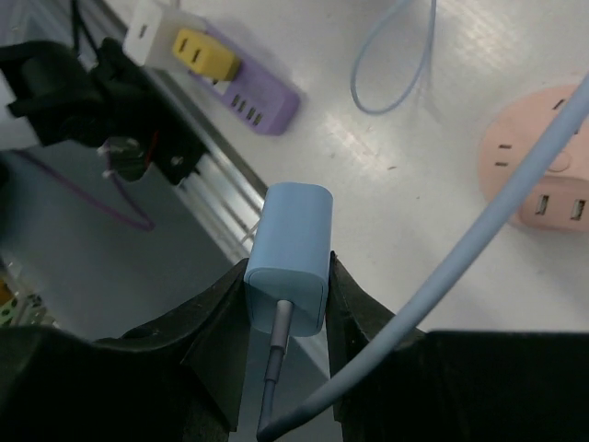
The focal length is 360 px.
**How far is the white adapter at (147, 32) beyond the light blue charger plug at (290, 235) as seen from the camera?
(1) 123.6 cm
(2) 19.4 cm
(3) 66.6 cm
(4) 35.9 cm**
(2)

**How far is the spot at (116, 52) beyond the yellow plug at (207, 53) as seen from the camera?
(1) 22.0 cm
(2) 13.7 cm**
(2)

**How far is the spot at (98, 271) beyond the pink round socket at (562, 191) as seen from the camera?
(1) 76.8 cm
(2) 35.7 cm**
(2)

